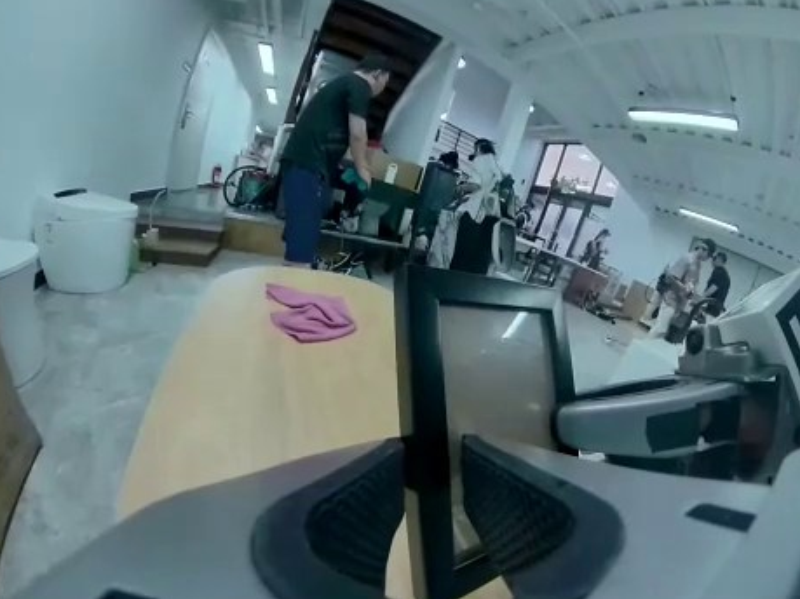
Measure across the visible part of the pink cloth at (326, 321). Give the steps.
Real size ≈ 15.6 cm
Opposite edges: (277, 310), (356, 329)
Apparent size = √((356 - 277)² + (329 - 310)²) = 81 px
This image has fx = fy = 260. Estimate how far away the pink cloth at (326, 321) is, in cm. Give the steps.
Distance = focal length · real size / apparent size = 260 · 15.6 / 81 = 50.1 cm
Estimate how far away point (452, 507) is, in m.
0.101
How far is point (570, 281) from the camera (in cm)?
438.0
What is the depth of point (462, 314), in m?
0.119
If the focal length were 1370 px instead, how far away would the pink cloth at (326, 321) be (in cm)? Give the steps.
Distance = focal length · real size / apparent size = 1370 · 15.6 / 81 = 263.9 cm
